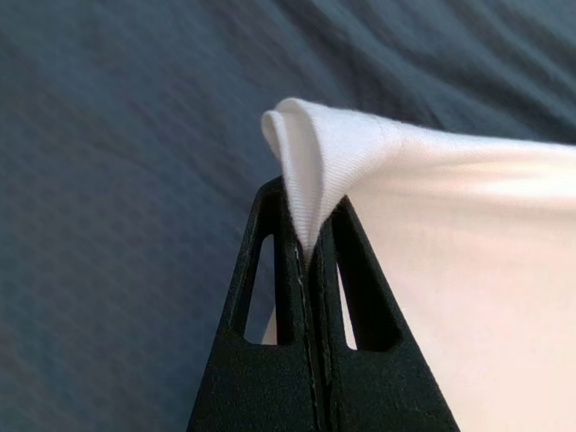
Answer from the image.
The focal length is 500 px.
**Question:** Which one is closer to the lens, the spot at (x=85, y=59) or the spot at (x=316, y=26), in this image?
A: the spot at (x=85, y=59) B: the spot at (x=316, y=26)
**Answer:** A: the spot at (x=85, y=59)

**Question:** What's the camera depth reading for the spot at (x=96, y=119)?
A: 186 mm B: 120 mm
**Answer:** A: 186 mm

**Question:** At what distance from the camera does the spot at (x=530, y=51) appear?
A: 157 mm B: 550 mm C: 294 mm D: 1029 mm
**Answer:** C: 294 mm

**Question:** How much distance separates the camera from the spot at (x=16, y=222)?
A: 84 mm B: 20 mm C: 173 mm D: 41 mm
**Answer:** C: 173 mm

